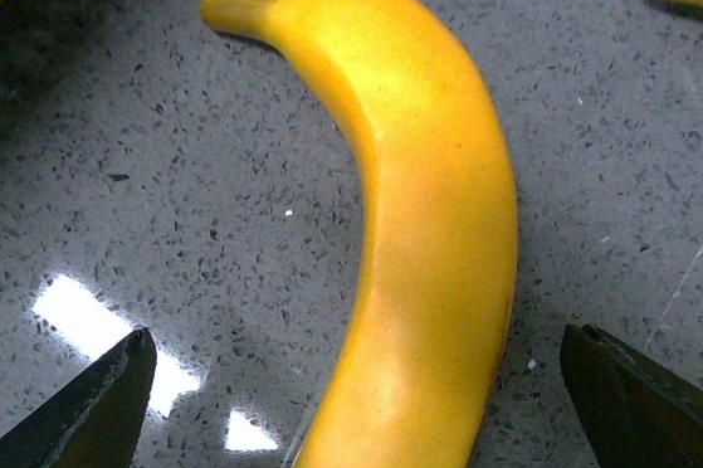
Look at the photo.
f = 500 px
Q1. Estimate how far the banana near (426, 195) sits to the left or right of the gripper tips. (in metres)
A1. My estimate is 0.020 meters to the right.

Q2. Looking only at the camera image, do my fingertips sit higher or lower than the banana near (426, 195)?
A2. In the camera image, the fingertips appear lower than the banana near (426, 195).

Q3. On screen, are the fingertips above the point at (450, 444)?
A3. Yes.

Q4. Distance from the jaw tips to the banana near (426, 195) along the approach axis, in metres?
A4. Still 0.025 meters.

